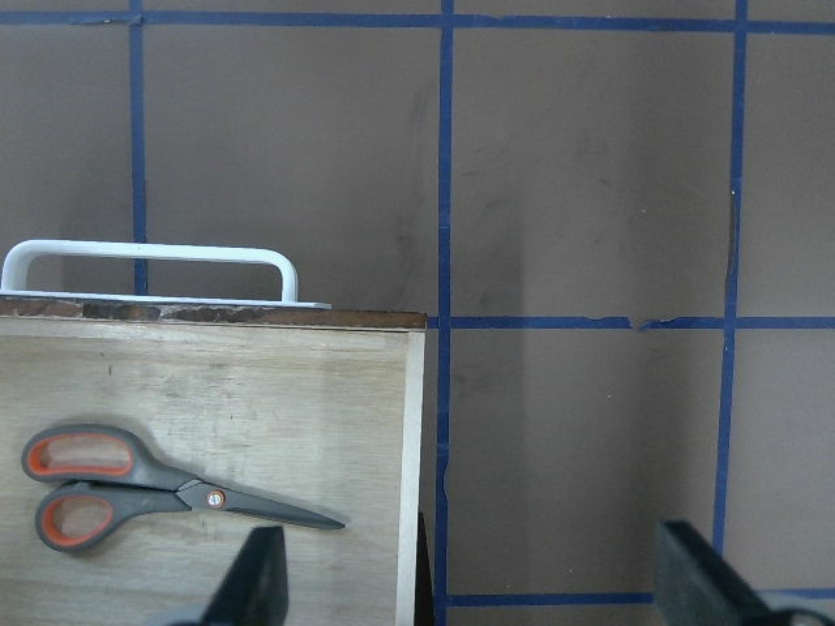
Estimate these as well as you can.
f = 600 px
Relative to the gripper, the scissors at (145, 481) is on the left.
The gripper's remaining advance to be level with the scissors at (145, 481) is 8.1 inches.
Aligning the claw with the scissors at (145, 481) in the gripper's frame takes 7.1 inches to the left and 2.5 inches down.
